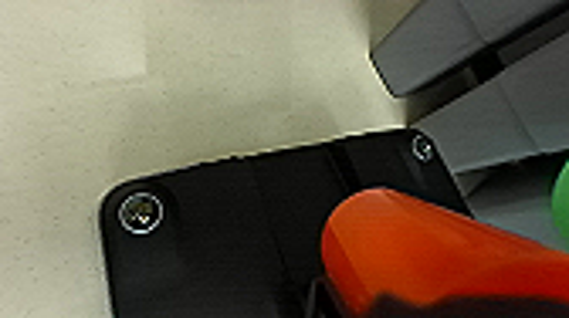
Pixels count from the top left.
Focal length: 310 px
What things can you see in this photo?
I can see a pale speckled surface, a black panel with round metal fittings in its corners, grey panels, a rounded orange object and a bit of something green.
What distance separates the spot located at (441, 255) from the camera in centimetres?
approx. 11.7 cm
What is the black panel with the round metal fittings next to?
It is next to some grey panels at the right of the photo.
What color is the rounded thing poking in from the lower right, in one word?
Orange.
